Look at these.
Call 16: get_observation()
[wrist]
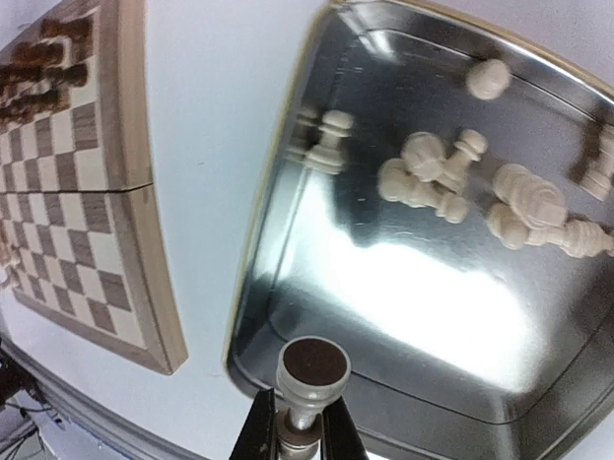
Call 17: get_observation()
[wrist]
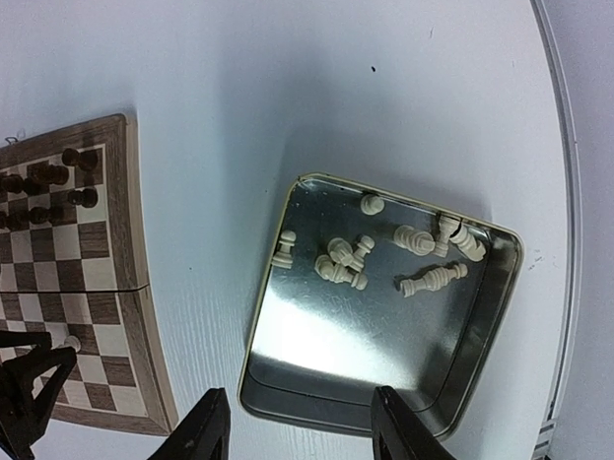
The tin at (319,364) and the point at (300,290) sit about 2.8 inches from each other.
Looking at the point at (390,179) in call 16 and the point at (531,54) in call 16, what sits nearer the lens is the point at (531,54) in call 16.
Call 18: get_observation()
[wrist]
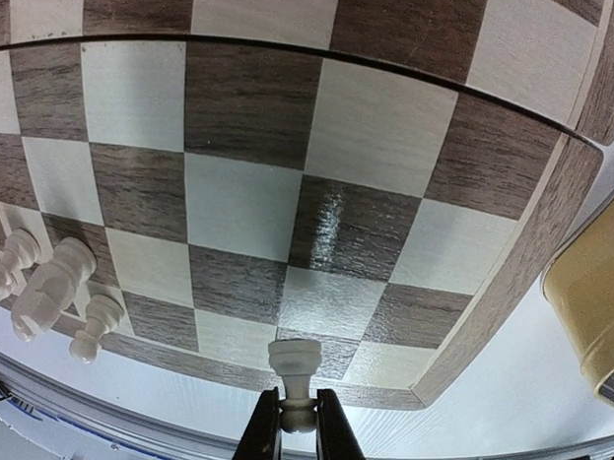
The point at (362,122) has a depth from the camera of 2.9 inches.
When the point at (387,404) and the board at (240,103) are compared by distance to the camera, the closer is the board at (240,103).
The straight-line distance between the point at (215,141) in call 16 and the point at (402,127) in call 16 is 4.0 inches.
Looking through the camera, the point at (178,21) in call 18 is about 2.4 inches away.
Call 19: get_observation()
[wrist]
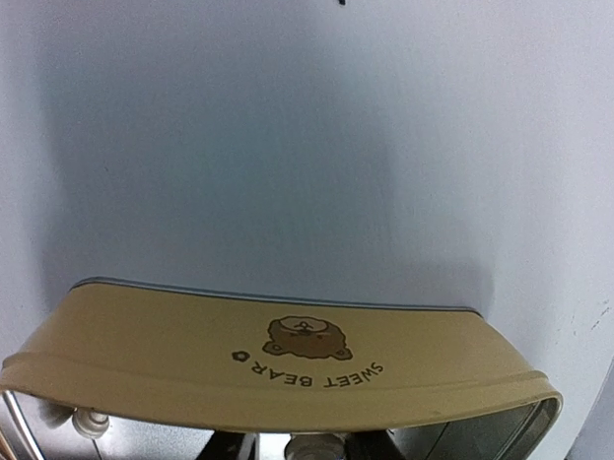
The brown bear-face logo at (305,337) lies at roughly 3.7 inches from the camera.
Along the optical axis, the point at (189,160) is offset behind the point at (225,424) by 1.5 inches.
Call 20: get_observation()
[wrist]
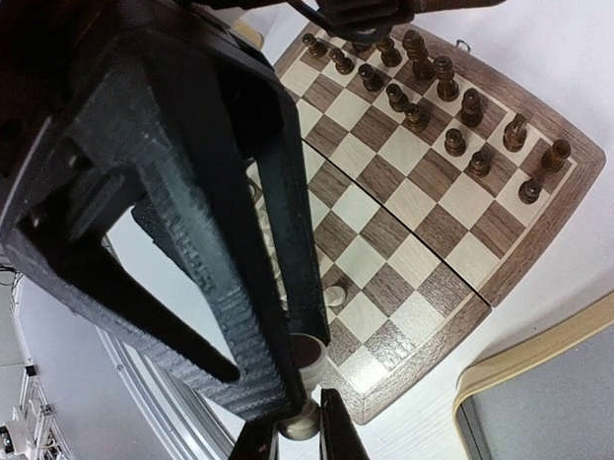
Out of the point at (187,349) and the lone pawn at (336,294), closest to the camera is the point at (187,349).
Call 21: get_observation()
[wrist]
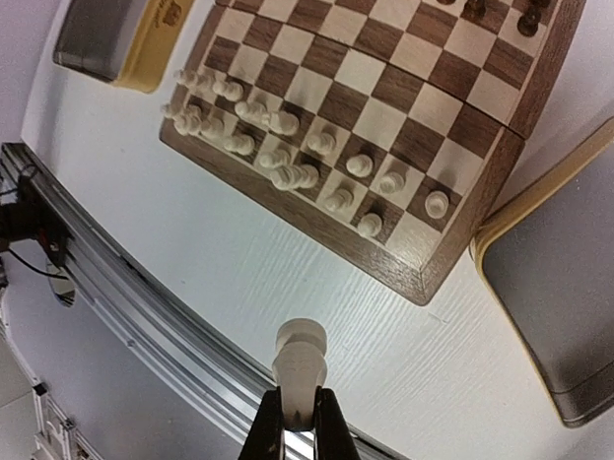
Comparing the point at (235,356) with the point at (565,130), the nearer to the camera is the point at (565,130).
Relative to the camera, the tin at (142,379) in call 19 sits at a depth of 2.6 inches.
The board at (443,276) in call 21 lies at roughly 9.1 inches from the camera.
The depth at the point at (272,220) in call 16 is 5.4 inches.
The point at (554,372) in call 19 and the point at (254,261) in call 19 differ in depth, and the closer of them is the point at (254,261) in call 19.
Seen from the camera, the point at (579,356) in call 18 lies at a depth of 3.6 inches.
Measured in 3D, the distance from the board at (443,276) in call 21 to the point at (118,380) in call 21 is 18.5 inches.
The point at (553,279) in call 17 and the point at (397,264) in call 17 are 7.0 inches apart.
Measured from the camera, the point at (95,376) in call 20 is 18.1 inches away.
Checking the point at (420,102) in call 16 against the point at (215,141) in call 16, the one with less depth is the point at (420,102) in call 16.
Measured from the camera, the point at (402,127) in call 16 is 5.7 inches away.
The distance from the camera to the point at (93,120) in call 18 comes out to 3.0 inches.
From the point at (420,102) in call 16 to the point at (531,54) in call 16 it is 2.5 inches.
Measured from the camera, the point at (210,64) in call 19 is 3.6 inches away.
